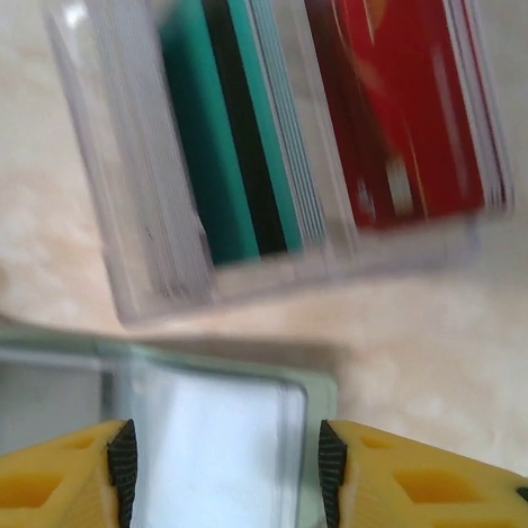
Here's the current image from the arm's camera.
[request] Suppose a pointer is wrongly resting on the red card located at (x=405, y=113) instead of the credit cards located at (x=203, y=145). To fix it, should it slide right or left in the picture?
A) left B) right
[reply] A
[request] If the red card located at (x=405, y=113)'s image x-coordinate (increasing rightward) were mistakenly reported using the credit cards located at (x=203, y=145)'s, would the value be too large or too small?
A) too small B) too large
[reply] A
